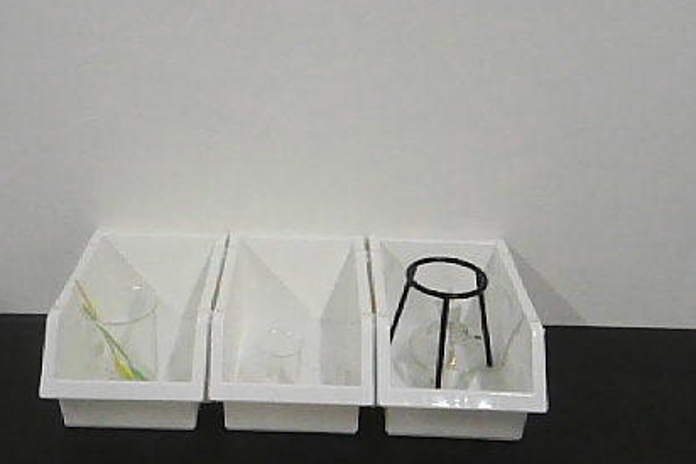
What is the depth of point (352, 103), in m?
0.892
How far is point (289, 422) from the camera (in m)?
0.803
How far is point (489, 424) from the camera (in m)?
0.794
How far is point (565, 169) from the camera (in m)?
0.918
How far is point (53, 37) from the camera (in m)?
0.876
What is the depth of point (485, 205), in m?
0.927
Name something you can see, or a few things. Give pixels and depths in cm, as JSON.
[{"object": "clear glass flask", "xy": [460, 366], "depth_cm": 89.0}, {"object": "black metal tripod stand", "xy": [482, 275], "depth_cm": 93.9}, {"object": "small clear glass beaker", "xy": [279, 350], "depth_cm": 92.6}]
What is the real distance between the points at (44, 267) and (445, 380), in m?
0.481
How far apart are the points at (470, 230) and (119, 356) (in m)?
0.412
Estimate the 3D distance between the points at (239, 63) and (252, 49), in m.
0.021
